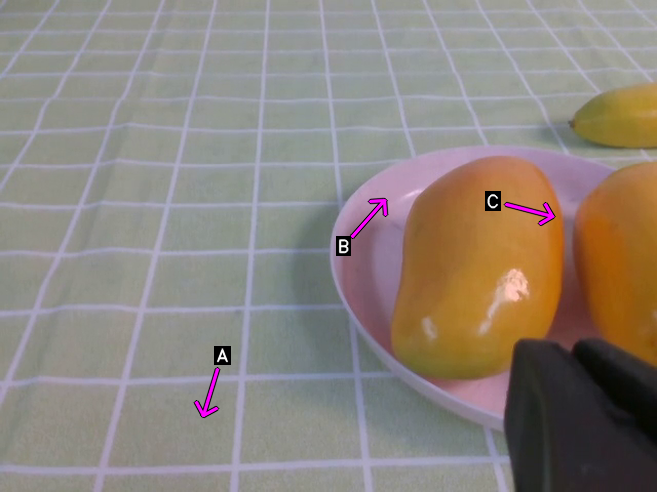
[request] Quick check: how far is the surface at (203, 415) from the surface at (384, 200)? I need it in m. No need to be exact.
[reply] 0.15 m.
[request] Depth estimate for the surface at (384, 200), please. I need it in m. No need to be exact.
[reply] 0.34 m.
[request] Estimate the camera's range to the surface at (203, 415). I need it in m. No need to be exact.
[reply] 0.25 m.
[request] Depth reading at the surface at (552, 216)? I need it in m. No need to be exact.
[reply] 0.26 m.
